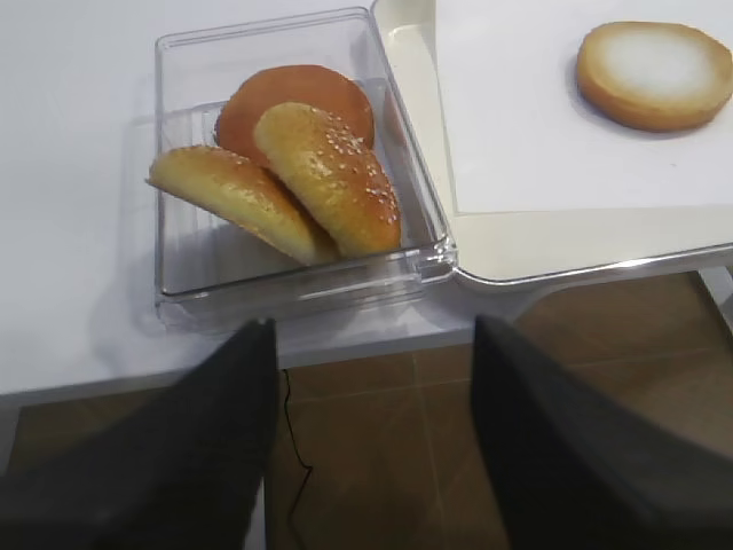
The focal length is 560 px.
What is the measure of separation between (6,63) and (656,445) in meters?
0.496

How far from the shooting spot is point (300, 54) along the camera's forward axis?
1.377ft

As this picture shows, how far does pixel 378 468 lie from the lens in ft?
3.380

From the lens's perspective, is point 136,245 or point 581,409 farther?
point 136,245

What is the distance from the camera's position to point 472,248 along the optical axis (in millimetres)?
312

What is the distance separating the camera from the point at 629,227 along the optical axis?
0.315 m

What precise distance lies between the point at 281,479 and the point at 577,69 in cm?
89.9

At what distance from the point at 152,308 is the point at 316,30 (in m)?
0.252

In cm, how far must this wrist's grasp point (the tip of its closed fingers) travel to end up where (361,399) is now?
101.8

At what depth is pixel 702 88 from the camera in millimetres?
352

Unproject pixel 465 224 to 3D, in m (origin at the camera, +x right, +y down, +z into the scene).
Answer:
(0.056, -0.014, 0.322)

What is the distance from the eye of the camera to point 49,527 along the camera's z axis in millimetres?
49

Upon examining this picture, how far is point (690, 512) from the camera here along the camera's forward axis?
0.170 feet

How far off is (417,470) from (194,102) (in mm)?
836

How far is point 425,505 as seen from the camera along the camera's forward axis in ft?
3.245

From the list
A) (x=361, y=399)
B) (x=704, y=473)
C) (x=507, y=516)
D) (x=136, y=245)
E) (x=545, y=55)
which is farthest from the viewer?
(x=361, y=399)

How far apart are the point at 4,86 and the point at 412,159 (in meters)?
0.310

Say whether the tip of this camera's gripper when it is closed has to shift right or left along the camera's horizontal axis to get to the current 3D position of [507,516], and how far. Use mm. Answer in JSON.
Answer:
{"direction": "right", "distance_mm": 24}

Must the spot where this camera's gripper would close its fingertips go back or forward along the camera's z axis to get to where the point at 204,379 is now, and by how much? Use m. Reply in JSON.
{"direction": "back", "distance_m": 0.032}

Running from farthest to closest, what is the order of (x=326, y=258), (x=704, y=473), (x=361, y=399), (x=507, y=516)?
1. (x=361, y=399)
2. (x=326, y=258)
3. (x=507, y=516)
4. (x=704, y=473)

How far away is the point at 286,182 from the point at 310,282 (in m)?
0.046

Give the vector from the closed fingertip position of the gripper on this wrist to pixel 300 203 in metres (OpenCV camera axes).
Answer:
(-0.030, -0.048, 0.122)

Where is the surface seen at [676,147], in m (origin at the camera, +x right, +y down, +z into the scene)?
(0.190, -0.063, 0.349)

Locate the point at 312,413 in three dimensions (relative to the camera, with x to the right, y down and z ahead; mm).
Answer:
(-109, 320, 1096)

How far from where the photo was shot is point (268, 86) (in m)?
0.352
